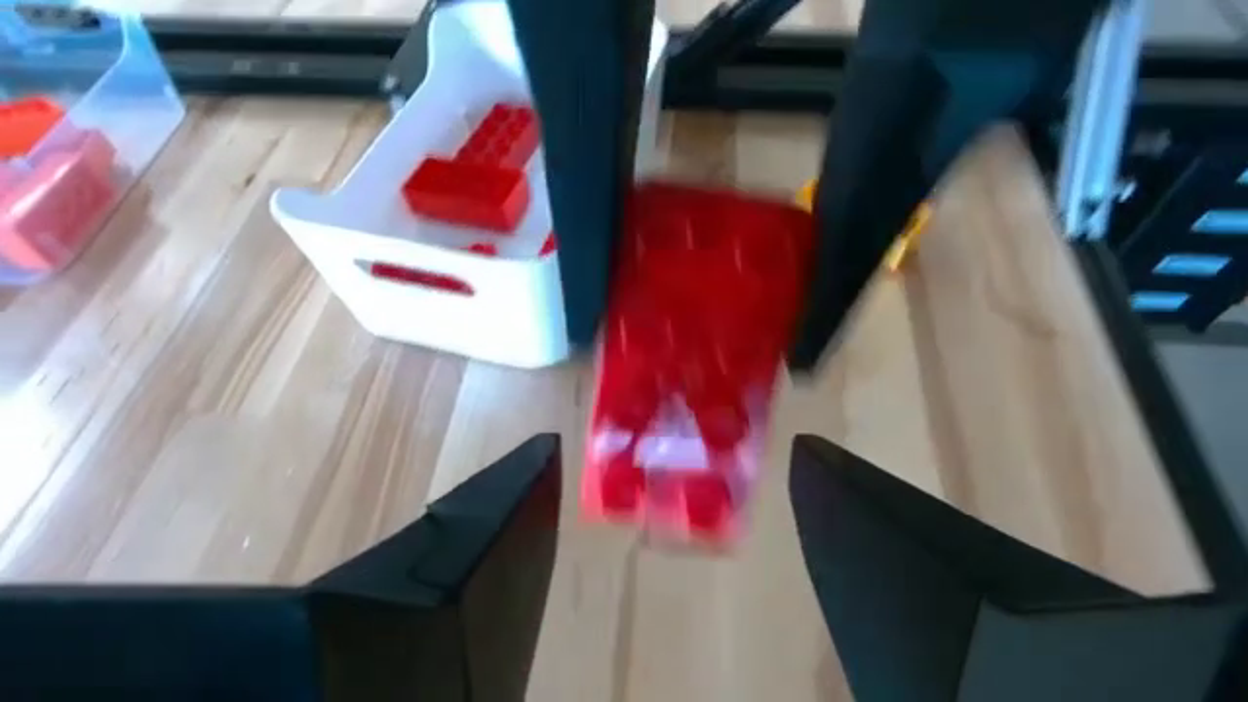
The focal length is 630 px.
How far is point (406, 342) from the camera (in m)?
0.33
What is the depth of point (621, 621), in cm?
24.6
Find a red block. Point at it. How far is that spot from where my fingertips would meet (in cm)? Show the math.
Where the fingertips would meet: pixel (687, 467), depth: about 11.0 cm
Red block: pixel (465, 194), depth: about 34.9 cm
Forward = object depth - fingertip depth = 34.9 - 11.0 = 23.9 cm
Right of the fingertips: about -10.1 cm
Down from the fingertips: about -10.9 cm
Total distance = sqrt(forward^2 + right^2 + down^2) = sqrt(23.9^2 + (-10.1)^2 + (-10.9)^2) = 28.1 cm
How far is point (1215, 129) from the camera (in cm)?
40.5
